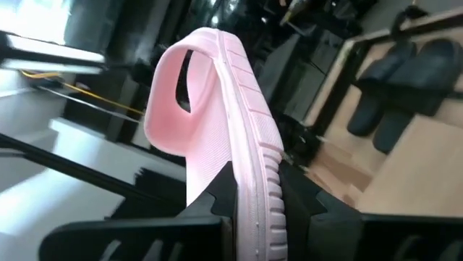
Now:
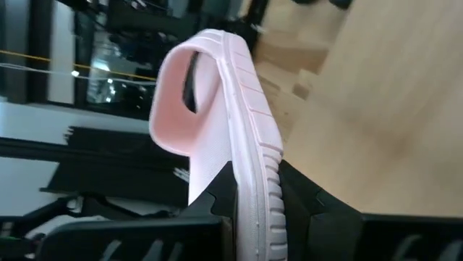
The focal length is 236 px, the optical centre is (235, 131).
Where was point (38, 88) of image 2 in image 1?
[128, 132]
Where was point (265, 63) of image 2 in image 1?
[323, 168]
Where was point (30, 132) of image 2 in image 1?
[111, 166]
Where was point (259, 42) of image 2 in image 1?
[320, 149]
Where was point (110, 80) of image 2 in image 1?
hidden
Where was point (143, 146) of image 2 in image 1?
hidden
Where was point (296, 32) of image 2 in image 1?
[350, 153]
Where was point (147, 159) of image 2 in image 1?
hidden
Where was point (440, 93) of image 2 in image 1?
hidden
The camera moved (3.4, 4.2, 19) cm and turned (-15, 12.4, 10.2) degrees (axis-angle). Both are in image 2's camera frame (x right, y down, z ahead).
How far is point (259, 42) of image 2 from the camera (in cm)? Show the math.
Same point in image 1: (320, 149)
Lens distortion: small
Without the rotation = (320, 149) rotated by (15, -12.4, -10.2) degrees = (263, 77)
Shift in y = 77 - 42 = 35 px
Pixels from centre = 77 - 131 = -54 px
Depth = (focal length * move down - pixels from centre * move ahead) / shift = (236 * 4.2 - (-54) * 19) / 35 = (991.2 - (-1026)) / 35 = 2017.2 / 35 = 57.6 cm
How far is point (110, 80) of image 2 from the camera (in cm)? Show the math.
Same point in image 1: hidden, so can't triangulate
Depth ≈ 319.6 cm
